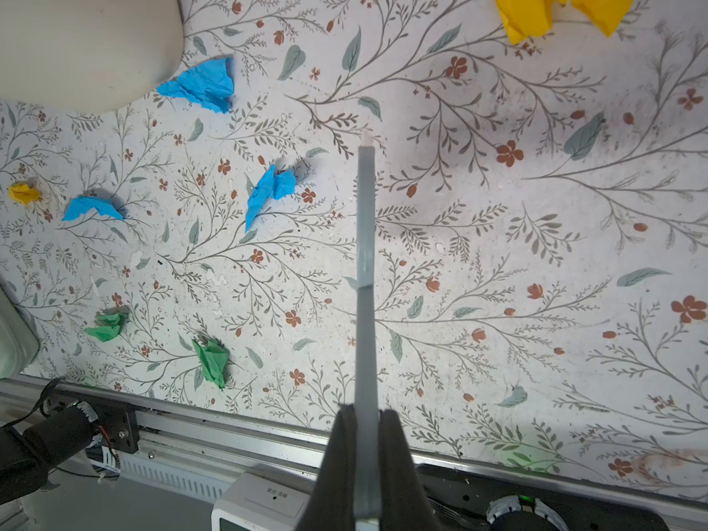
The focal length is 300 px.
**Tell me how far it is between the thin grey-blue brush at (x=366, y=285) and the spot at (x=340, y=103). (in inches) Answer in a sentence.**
Going straight from the thin grey-blue brush at (x=366, y=285) to the spot at (x=340, y=103) covers 8 in.

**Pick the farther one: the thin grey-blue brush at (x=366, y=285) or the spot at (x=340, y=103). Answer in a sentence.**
Given the thin grey-blue brush at (x=366, y=285) and the spot at (x=340, y=103), the farther one from the lens is the spot at (x=340, y=103).

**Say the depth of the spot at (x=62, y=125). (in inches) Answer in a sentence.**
Relative to the camera, the spot at (x=62, y=125) sits at a depth of 16 in.

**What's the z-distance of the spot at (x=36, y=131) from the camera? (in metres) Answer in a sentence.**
The spot at (x=36, y=131) is at a depth of 0.43 m.

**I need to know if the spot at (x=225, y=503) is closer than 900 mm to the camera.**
Yes

